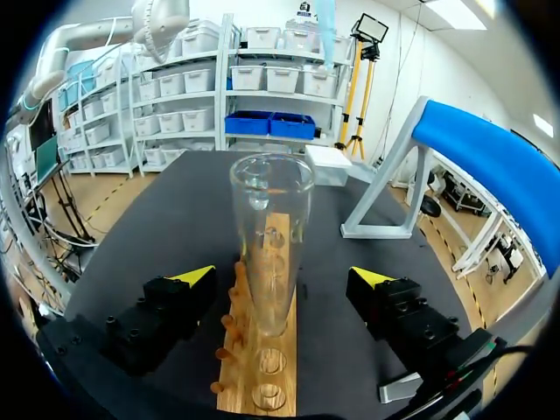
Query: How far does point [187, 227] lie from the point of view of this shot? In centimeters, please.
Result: 30.4cm
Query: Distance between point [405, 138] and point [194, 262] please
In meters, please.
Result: 0.361m
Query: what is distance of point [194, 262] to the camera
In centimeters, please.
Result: 24.6cm
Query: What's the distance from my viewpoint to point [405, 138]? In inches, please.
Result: 8.4in
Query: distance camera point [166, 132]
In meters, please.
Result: 1.620m
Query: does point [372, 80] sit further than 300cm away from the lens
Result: no
